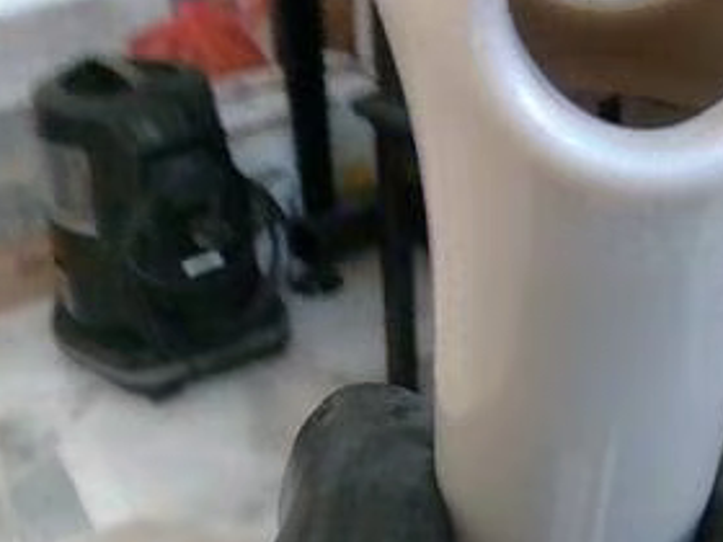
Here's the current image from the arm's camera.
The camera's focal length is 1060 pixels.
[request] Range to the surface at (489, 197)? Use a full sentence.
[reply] By my estimate, the surface at (489, 197) is 0.061 m from the camera.
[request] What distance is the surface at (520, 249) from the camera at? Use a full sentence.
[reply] The surface at (520, 249) lies at roughly 0.061 m from the camera.
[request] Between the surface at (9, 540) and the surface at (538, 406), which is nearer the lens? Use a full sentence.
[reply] Of the surface at (538, 406) and the surface at (9, 540), the one in front from the camera's view is the surface at (538, 406).
